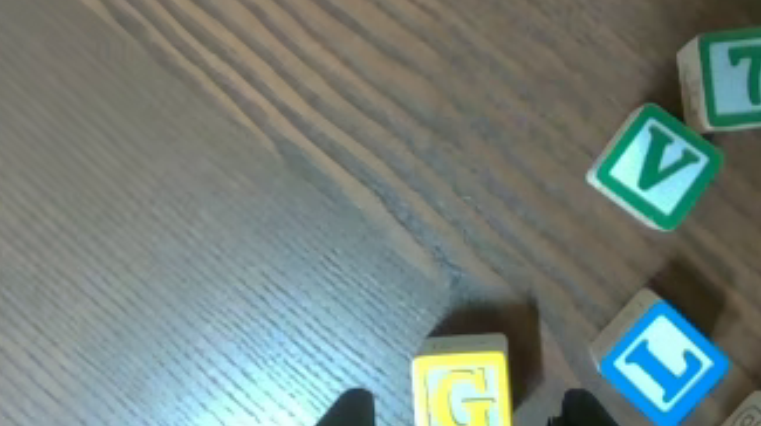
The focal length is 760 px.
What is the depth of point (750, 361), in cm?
26.3
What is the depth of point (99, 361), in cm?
28.1
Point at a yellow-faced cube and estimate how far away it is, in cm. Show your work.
Location: (460, 370)
Edge pixels: (415, 396), (508, 390)
Apparent size = √((508 − 415)² + (396 − 390)²) = 93 px
True size ≈ 3.0 cm
Distance = focal length × true size ÷ apparent size = 760 × 3.0 ÷ 93 = 24.5 cm
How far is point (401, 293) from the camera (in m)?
0.27
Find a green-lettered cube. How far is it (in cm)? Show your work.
Location: (652, 174)
Edge pixels: (625, 209), (686, 126)
Apparent size = √((686 − 625)² + (209 − 126)²) = 103 px
True size ≈ 3.2 cm
Distance = focal length × true size ÷ apparent size = 760 × 3.2 ÷ 103 = 23.6 cm
